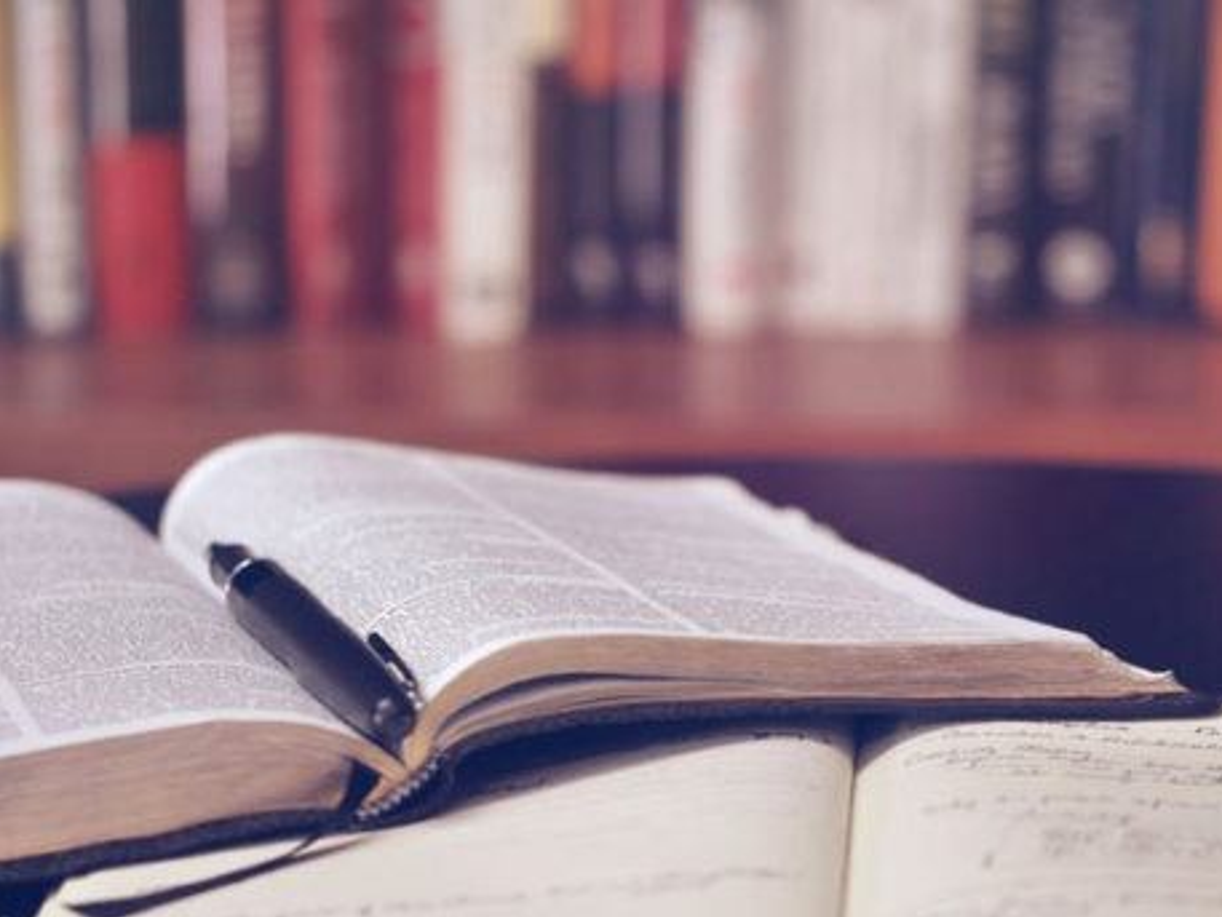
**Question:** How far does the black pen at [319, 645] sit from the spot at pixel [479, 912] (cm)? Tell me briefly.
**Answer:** Around 12.1 centimeters.

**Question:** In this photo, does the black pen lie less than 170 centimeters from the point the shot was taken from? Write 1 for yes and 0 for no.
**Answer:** 1

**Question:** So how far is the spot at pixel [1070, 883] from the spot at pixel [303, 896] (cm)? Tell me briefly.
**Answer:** About 16.5 centimeters.

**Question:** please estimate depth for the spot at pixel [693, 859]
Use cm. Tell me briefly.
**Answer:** 75.7 centimeters or so.

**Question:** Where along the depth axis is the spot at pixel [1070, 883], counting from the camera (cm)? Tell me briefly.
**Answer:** Roughly 72.8 centimeters from the viewpoint.

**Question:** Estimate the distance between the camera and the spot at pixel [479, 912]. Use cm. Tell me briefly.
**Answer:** About 74.1 centimeters.

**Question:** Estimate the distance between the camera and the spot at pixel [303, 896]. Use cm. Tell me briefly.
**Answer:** Roughly 75.8 centimeters.

